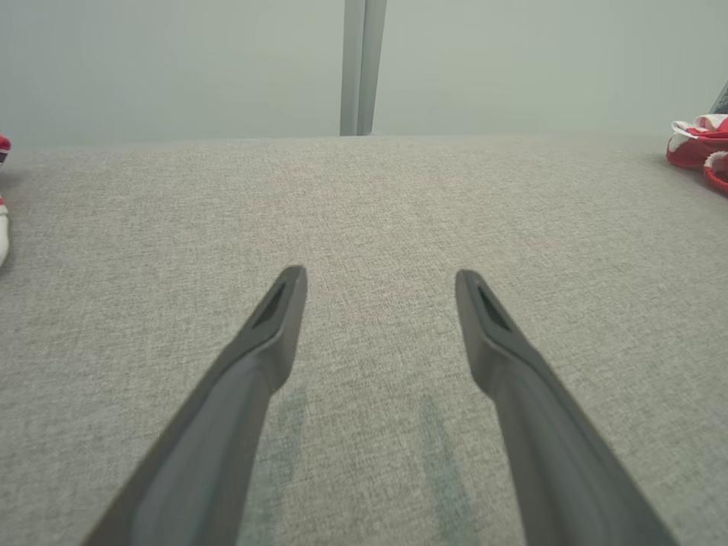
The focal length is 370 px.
Point column 537, row 372 is at a depth of 7.5cm.
The distance of point column 537, row 372 from point column 548, row 28 is about 78.3cm.
Relative to the camera, point column 548, row 28 sits at a depth of 63.7cm.
Relative to the camera, point column 61, row 374 sits at a depth of 12.3cm.
Relative to the camera, point column 158, row 336 sits at a depth of 13.8cm.
